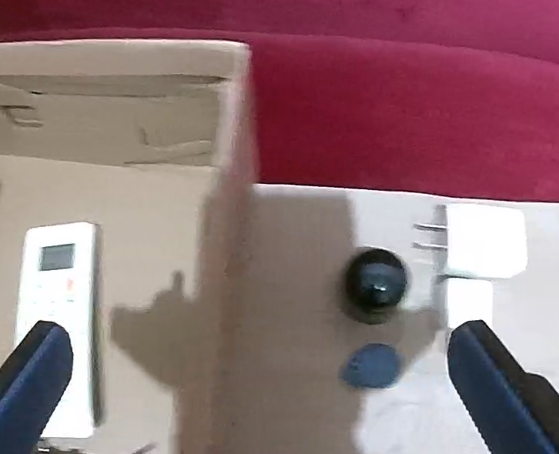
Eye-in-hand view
Prompt: Find out if the surface at 194,202 is farther than 20 inches from the camera
Response: No

Prompt: Check: the surface at 301,254 nearer than 7.8 inches to camera?
Response: No

Prompt: Which object has the greater depth, the surface at 64,195 or the surface at 131,37?
Response: The surface at 131,37

Prompt: From the camera's point of view, which is nearer: the surface at 485,141 or the surface at 125,324?
Response: The surface at 125,324

Prompt: Can you tell how far the surface at 152,305 is from the camera? Measure in inches.
Response: 11.0 inches

Prompt: Quick check: how far is the surface at 485,141 from the surface at 152,305? Measure in inches.
Response: 10.3 inches

